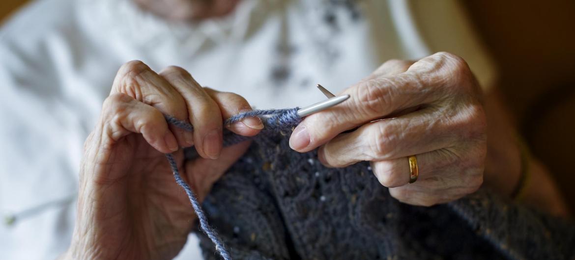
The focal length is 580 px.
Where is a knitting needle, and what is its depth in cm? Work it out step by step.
Location: (322, 105)
Opposite edges: (297, 114), (349, 95)
Size in pixels = √((349 − 297)² + (114 − 95)²) = 55 px
Real size ≈ 3.0 cm
Distance = focal length × real size / size in pixels = 580 × 3.0 / 55 = 31.6 cm
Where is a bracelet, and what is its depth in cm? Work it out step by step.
Location: (523, 170)
Opposite edges: (518, 200), (523, 139)
Size in pixels = √((523 − 518)² + (200 − 139)²) = 61 px
Real size ≈ 5.2 cm
Distance = focal length × real size / size in pixels = 580 × 5.2 / 61 = 49.4 cm
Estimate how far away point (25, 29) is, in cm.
54.7
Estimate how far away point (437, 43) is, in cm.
52.6
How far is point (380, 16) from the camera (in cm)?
52.4
